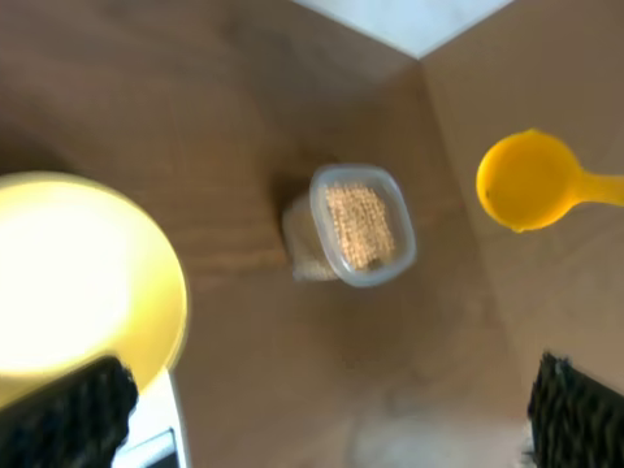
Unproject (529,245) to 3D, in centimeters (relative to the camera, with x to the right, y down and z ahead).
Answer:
(43.9, 2.2, 82.4)

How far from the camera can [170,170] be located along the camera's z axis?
366 millimetres

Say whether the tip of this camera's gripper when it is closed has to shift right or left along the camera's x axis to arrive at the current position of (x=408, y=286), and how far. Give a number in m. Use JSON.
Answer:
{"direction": "right", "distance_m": 0.138}

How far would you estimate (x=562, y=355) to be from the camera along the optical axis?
0.80 m

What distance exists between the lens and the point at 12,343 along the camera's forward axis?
21.5 centimetres

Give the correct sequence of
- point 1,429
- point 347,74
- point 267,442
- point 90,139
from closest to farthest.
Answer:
point 1,429
point 90,139
point 267,442
point 347,74

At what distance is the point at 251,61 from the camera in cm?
49.3

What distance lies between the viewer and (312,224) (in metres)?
0.40

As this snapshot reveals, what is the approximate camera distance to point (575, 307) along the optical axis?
0.78m

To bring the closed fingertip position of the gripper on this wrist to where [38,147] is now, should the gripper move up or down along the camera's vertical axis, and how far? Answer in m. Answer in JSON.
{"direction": "up", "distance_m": 0.092}

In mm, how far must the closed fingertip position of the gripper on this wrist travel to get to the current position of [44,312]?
196

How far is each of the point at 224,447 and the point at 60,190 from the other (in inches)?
8.90

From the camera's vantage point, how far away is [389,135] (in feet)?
2.32

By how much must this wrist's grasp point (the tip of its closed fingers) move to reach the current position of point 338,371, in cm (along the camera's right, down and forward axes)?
(2.4, 11.3, 35.5)

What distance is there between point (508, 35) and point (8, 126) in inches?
33.07

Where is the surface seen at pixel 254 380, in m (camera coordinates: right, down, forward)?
(-0.049, 0.126, 0.367)

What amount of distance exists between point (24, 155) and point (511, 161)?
12.83 inches

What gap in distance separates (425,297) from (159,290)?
1.569 ft

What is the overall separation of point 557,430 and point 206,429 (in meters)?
0.29

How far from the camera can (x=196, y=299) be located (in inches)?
13.74

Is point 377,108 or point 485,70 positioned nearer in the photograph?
point 377,108

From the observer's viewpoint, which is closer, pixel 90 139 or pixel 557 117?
pixel 90 139

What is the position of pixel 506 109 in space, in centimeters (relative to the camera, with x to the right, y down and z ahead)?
(38.5, -24.6, 81.1)

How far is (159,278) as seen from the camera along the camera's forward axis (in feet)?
0.81

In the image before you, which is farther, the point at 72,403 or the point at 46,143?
the point at 46,143

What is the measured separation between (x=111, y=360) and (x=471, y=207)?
0.88 m

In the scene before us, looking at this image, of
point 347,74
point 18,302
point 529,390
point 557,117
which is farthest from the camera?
point 529,390
